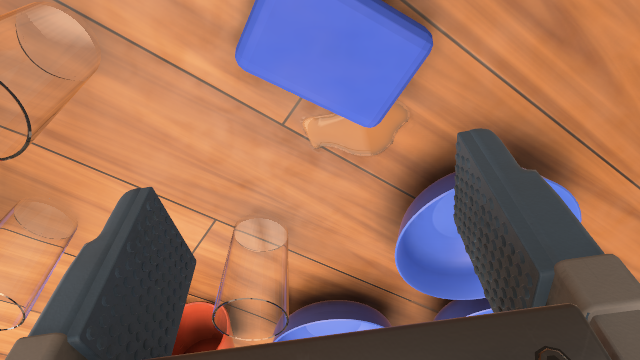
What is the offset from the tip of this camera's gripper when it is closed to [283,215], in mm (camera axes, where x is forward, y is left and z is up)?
(290, 36, -30)

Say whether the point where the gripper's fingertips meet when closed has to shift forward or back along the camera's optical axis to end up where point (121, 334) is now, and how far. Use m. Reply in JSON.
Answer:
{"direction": "back", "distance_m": 0.034}

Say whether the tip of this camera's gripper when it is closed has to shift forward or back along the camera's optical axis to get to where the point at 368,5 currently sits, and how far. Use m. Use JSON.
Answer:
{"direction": "forward", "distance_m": 0.134}

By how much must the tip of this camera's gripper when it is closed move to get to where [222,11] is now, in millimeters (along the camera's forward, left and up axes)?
(159, 70, 133)

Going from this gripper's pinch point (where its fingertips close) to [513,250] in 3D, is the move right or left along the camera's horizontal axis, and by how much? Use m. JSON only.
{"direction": "right", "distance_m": 0.045}

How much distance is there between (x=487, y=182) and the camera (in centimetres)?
9.6

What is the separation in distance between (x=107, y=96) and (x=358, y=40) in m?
0.21

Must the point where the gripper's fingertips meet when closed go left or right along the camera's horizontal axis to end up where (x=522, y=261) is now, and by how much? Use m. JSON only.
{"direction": "right", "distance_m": 0.045}

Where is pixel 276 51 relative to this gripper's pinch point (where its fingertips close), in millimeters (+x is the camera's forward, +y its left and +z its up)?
(148, 28, 100)

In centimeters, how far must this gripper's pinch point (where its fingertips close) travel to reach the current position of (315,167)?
25.2

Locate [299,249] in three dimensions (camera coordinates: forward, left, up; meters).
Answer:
(0.456, 0.024, -0.081)

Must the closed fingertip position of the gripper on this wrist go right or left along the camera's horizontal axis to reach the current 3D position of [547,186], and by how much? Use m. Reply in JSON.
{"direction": "right", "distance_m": 0.056}

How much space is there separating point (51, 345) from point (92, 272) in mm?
19

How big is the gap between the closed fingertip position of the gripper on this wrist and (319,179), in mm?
261

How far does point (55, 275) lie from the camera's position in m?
0.47

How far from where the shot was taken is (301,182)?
39.3 cm

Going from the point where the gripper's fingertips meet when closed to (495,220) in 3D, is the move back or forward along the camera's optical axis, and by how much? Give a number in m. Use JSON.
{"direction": "back", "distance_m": 0.039}

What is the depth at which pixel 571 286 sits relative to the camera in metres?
0.07

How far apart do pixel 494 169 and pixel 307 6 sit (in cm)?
20.5

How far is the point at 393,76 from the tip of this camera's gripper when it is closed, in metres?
0.19
